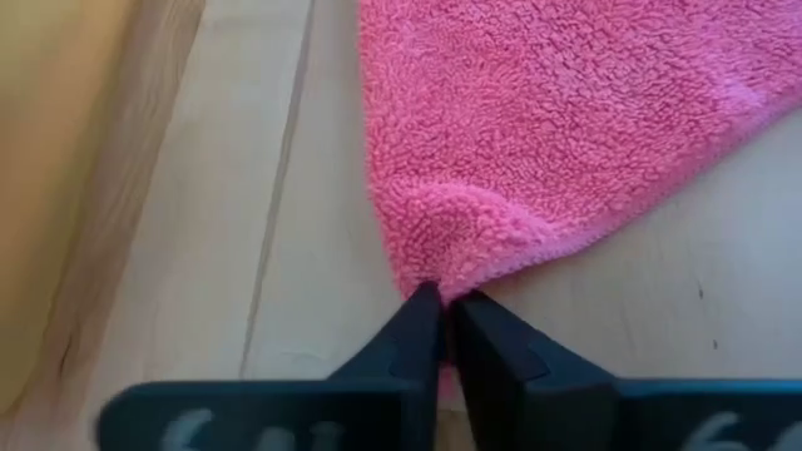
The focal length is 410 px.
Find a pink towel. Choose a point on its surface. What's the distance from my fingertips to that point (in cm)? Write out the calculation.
Where the fingertips would meet: pixel (442, 300), depth ≈ 11.0 cm
Pink towel: pixel (555, 107), depth ≈ 11.9 cm
Forward = object depth - fingertip depth = 11.9 - 11.0 = 0.9 cm
Right of the fingertips ≈ 3.4 cm
Down from the fingertips ≈ -5.5 cm
Distance = √(forward² + right² + down²) = √(0.9² + 3.4² + (-5.5)²) = 6.5 cm
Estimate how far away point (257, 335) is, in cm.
11.2
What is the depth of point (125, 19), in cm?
15.8
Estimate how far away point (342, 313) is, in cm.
11.2
